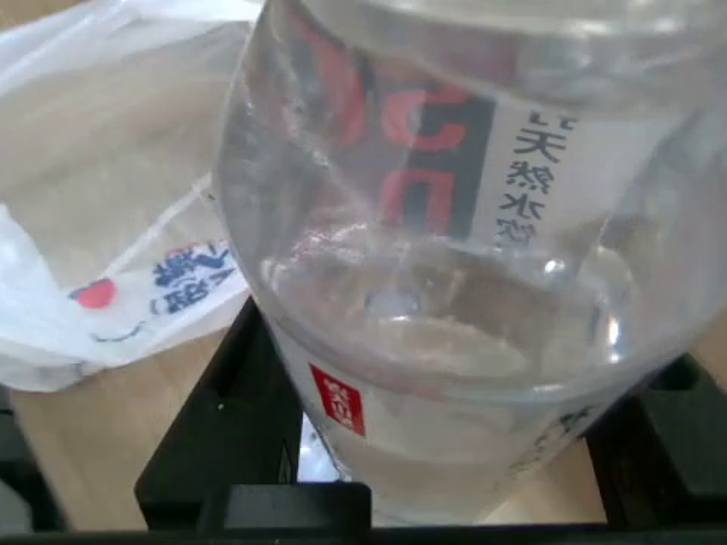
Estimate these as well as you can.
Q1. Depth estimate for the spot at pixel [109, 460], please. (Unit: meters) Roughly is fine. Just the number.
A1. 0.35

Q2. From where this photo was taken, how far away is the spot at pixel [112, 185]? (Unit: meters) Roughly is fine. Just the number.
A2. 0.44

Q3. distance from camera to the spot at pixel [134, 43]? (Unit: meters) Roughly is fine. Just the number.
A3. 0.36

Q4. Which of the spot at pixel [129, 182] and the spot at pixel [573, 477] is the camera farther from?
A4. spot at pixel [129, 182]

Q5. Give me the range from the camera to the spot at pixel [212, 273]. (Unit: meters) Roughly is fine. Just the number.
A5. 0.40

Q6. Camera distance of the spot at pixel [170, 239]? (Unit: meters) Roughly is fine. Just the number.
A6. 0.42

